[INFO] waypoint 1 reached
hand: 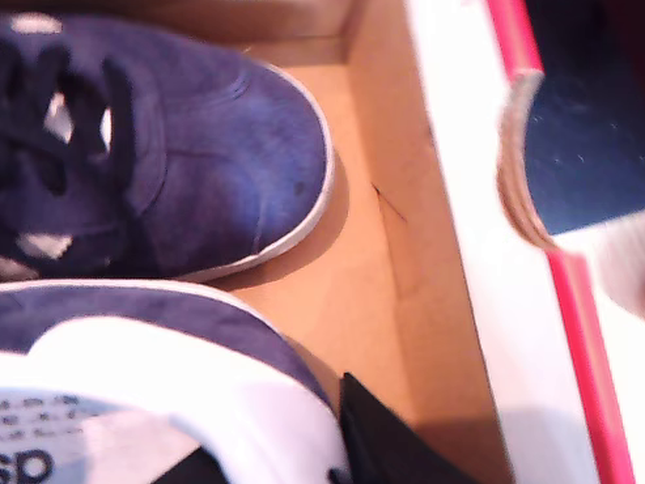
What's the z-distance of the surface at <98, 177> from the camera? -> Roughly 6.3 inches
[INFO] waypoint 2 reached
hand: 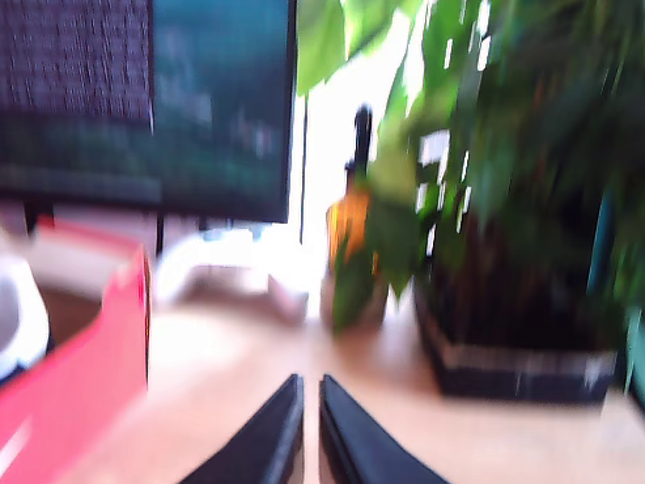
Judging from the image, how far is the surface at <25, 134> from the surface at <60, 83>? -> Roughly 2.0 inches
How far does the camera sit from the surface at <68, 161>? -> Roughly 17.7 inches
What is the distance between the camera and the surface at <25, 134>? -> Roughly 17.8 inches
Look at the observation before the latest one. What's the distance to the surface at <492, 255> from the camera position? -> Roughly 6.5 inches
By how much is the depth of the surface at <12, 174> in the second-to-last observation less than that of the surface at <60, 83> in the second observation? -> 11.3 inches
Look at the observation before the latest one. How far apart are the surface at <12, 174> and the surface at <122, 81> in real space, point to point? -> Roughly 1.7 inches
